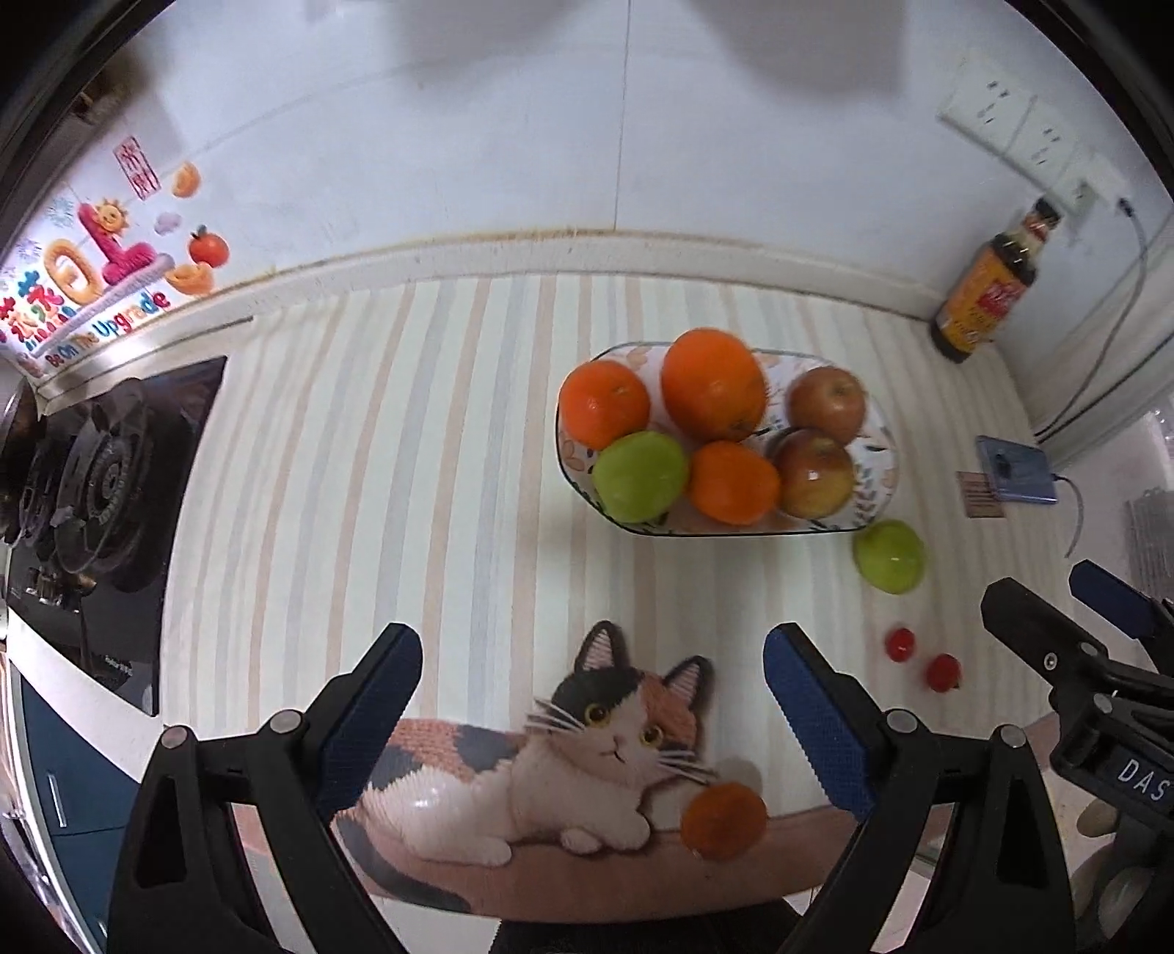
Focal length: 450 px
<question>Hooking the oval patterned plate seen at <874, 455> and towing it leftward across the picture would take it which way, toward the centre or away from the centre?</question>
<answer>toward the centre</answer>
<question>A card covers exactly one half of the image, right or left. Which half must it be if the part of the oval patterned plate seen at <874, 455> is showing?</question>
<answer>left</answer>
